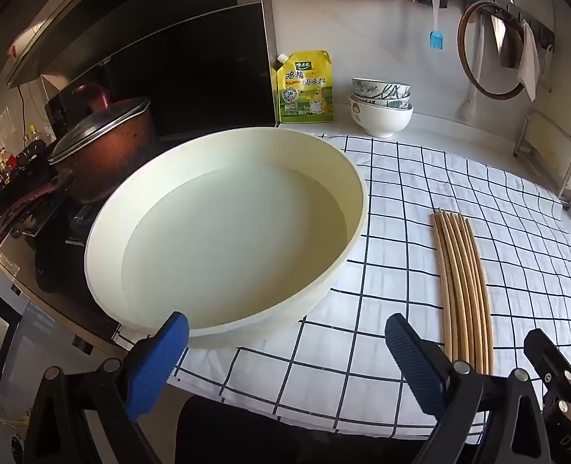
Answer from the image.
The spot at pixel (294, 95) has a depth from the camera of 48.6cm.
Seen from the camera, the spot at pixel (278, 359) lies at a depth of 18.0cm.
From the viewpoint of this photo, the lidded reddish pot at (100, 145) is 23.3cm away.
The 3D distance between the spot at pixel (214, 422) and the lidded reddish pot at (100, 145) comes to 33.2cm.
The depth of the spot at pixel (89, 140) is 21.7cm.
